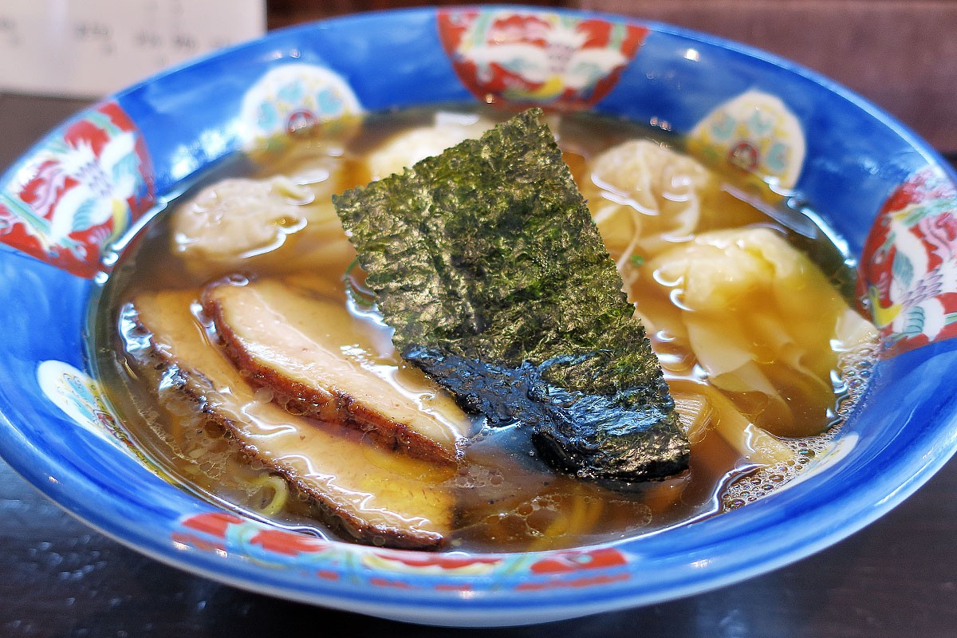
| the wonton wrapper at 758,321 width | 0.050 m. |
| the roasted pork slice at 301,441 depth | 0.213 m. |
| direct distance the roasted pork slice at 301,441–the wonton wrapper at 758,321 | 0.111 m. |
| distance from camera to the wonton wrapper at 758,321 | 0.249 m. |
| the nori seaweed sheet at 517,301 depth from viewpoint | 0.208 m. |
